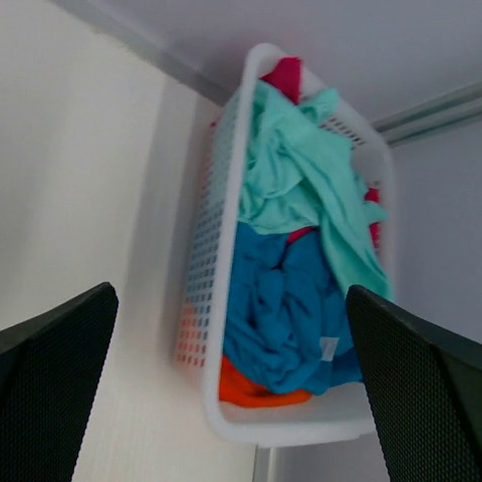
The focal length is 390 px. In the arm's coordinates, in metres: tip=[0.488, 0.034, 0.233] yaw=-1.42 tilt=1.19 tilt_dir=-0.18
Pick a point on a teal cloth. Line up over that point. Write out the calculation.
Teal cloth: pixel (301, 183)
Going straight down, the gripper lands at: (64, 302)
Error right in the image ~ 0.209 m
Error up in the image ~ 0.129 m
Image right, in the arm's axes = (cos(yaw), sin(yaw)) = (cos(-1.42), sin(-1.42)) = (0.150, -0.989)
Image up, in the arm's axes = (-sin(yaw), cos(yaw)) = (0.989, 0.150)
Move = error right * image right + error up * image up = 0.209 * (0.150, -0.989) + 0.129 * (0.989, 0.150) = (0.159, -0.187) m
Goal = tip + move = (0.488, 0.034) + (0.159, -0.187) = (0.647, -0.153) m
Length of the move = sqrt(0.159**2 + (-0.187)**2) = 0.245 m
Lined up already (within 0.02 m)? 0.245 >= 0.02, so no
